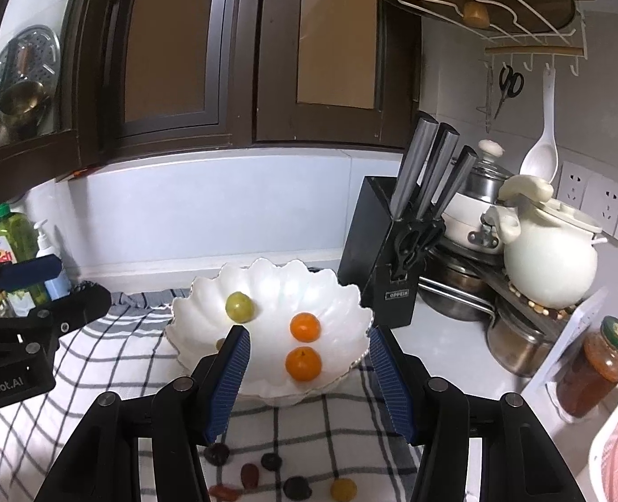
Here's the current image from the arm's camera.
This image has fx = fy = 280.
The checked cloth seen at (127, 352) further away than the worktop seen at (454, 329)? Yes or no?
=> no
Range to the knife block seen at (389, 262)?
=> About 386 millimetres.
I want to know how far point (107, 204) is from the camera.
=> Roughly 408 millimetres.
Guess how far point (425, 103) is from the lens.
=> It's 502 millimetres away.
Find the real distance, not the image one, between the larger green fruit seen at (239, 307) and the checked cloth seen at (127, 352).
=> roughly 202 millimetres
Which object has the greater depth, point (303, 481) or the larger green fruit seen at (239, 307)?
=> The larger green fruit seen at (239, 307), it's more distant.
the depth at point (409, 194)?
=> Roughly 303 millimetres.
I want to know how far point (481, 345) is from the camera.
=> The depth is 389 millimetres.
